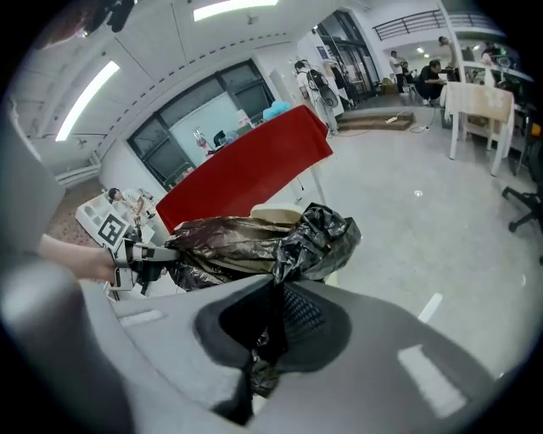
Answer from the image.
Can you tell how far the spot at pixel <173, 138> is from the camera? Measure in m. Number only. 2.259
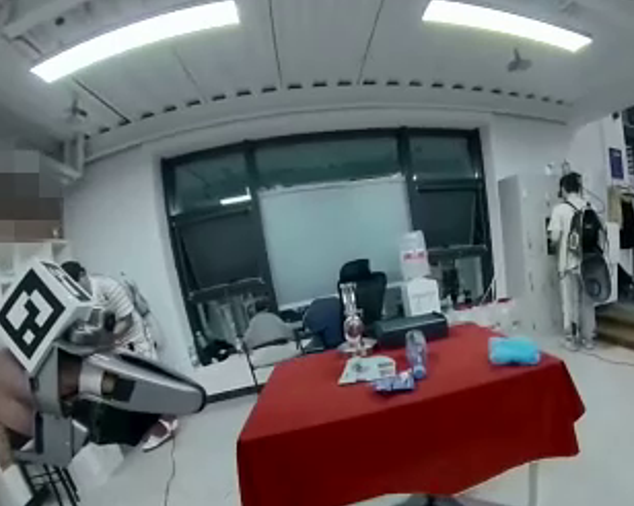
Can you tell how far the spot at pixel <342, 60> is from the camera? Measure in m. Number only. 2.770
